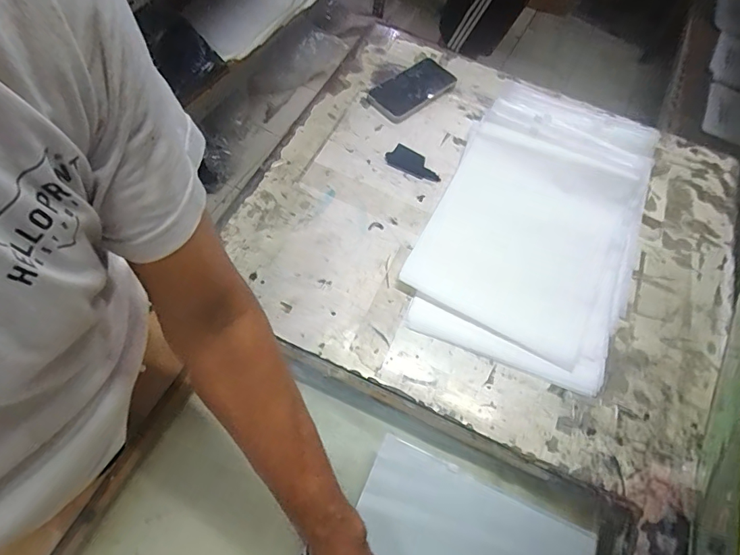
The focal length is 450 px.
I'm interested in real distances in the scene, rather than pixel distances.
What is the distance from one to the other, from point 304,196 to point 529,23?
2.02 metres

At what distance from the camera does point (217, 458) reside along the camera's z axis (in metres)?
0.51

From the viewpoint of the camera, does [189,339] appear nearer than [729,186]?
Yes

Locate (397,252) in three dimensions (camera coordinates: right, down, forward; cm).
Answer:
(3.8, -3.6, 62.8)

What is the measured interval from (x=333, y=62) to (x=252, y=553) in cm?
165.4

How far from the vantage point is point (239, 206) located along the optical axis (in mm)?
635

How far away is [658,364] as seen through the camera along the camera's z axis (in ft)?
1.92

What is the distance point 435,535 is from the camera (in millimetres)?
472

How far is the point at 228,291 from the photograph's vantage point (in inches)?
14.03

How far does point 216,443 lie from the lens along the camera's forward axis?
0.52 metres

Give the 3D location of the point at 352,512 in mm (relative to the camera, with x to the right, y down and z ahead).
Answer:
(-16, 214, 408)

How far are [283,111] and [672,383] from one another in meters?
1.54

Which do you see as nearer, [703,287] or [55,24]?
[55,24]

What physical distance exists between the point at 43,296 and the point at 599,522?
56.2 centimetres

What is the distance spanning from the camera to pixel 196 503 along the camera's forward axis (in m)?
0.49

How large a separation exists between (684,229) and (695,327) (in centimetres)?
16.1

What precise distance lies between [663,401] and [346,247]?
0.45m

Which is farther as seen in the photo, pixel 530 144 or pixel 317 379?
pixel 530 144

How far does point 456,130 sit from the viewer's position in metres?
0.74

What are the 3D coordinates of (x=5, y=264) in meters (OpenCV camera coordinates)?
(-0.161, -0.006, 0.197)

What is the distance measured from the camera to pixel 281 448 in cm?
37.4

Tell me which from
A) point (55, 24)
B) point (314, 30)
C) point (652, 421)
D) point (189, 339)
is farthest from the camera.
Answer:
point (314, 30)

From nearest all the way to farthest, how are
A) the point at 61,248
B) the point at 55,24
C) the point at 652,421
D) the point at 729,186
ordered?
the point at 55,24, the point at 61,248, the point at 652,421, the point at 729,186
